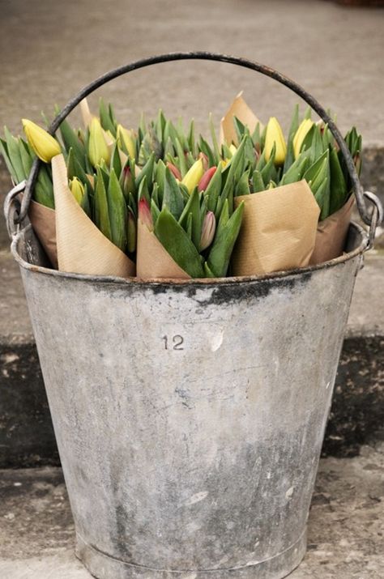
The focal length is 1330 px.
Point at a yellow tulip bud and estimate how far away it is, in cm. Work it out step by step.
Position in the image: (275, 140)
Endpoints: (271, 117), (278, 164)
Size in pixels = √((278 - 271)² + (164 - 117)²) = 48 px
True size ≈ 4.5 cm
Distance = focal length × true size / size in pixels = 1330 × 4.5 / 48 = 124.7 cm
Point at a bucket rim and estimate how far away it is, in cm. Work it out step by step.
Position in the image: (190, 282)
Endpoints: (23, 267), (365, 250)
Size in pixels = √((365 - 23)² + (267 - 250)²) = 342 px
True size ≈ 29.3 cm
Distance = focal length × true size / size in pixels = 1330 × 29.3 / 342 = 113.9 cm
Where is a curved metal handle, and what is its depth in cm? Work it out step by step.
Position in the image: (219, 58)
Endpoints: (70, 100), (342, 136)
Size in pixels = √((342 - 70)² + (136 - 100)²) = 274 px
True size ≈ 24.2 cm
Distance = focal length × true size / size in pixels = 1330 × 24.2 / 274 = 117.5 cm
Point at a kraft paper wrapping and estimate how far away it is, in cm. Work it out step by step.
Position in the image: (83, 236)
Endpoints: (52, 159), (105, 274)
Size in pixels = √((105 - 52)² + (274 - 159)²) = 127 px
True size ≈ 10.8 cm
Distance = focal length × true size / size in pixels = 1330 × 10.8 / 127 = 113.1 cm
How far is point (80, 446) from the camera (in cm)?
122.1
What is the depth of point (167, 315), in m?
1.121
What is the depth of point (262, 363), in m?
1.155
